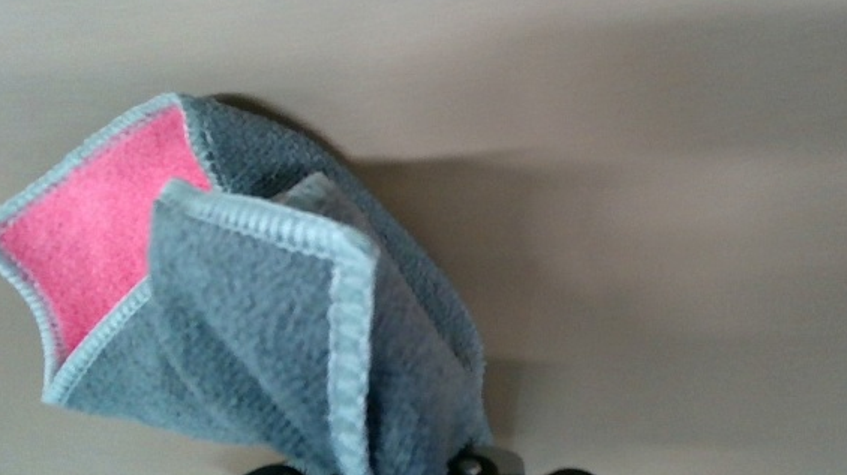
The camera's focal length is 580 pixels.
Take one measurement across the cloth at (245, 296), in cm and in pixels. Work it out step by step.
Physical size: about 12.3 cm
Opposite edges: (11, 200), (480, 394)
Size in the image = sqrt((480 - 11)^2 + (394 - 200)^2) = 508 px
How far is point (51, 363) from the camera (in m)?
0.141
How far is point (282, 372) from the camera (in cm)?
10.1
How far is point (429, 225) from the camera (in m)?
0.153
